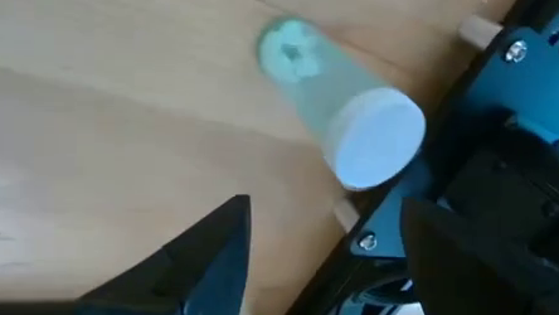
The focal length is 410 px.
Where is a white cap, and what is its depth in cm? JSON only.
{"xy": [377, 141], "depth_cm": 10.2}
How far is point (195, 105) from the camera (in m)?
0.15
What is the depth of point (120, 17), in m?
0.12
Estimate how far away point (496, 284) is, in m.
0.06
